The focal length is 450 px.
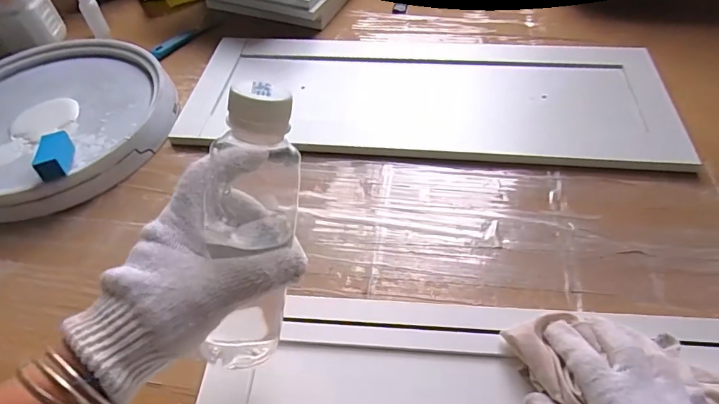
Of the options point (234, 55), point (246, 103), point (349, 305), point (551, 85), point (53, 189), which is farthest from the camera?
point (234, 55)

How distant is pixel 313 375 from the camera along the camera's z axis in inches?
14.96

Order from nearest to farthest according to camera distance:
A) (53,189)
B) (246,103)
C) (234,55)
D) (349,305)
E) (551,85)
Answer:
1. (246,103)
2. (349,305)
3. (53,189)
4. (551,85)
5. (234,55)

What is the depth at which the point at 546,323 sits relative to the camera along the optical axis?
36.0 centimetres

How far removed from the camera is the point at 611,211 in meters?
0.471

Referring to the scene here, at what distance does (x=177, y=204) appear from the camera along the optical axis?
259 mm

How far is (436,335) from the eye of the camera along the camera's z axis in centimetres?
39.2

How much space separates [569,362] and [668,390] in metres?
0.060

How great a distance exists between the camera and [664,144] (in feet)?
1.687

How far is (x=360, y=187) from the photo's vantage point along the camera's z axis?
503 millimetres

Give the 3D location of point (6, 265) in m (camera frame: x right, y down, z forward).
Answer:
(-0.350, 0.063, 0.448)

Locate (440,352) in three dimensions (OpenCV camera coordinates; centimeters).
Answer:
(6.8, 12.7, 38.5)

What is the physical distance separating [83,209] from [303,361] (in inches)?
12.34

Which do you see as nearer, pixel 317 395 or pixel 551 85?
pixel 317 395

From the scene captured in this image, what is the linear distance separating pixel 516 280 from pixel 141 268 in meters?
0.324

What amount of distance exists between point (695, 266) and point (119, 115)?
0.651m

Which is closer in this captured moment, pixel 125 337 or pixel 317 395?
pixel 125 337

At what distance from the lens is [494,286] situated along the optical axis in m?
0.422

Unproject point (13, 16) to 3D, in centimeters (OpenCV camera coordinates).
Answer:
(-50.1, -26.9, 65.5)

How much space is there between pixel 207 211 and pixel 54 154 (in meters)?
0.343

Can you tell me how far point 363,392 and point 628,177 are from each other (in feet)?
1.200

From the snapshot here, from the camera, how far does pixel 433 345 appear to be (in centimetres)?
38.8

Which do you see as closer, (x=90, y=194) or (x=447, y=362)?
(x=447, y=362)
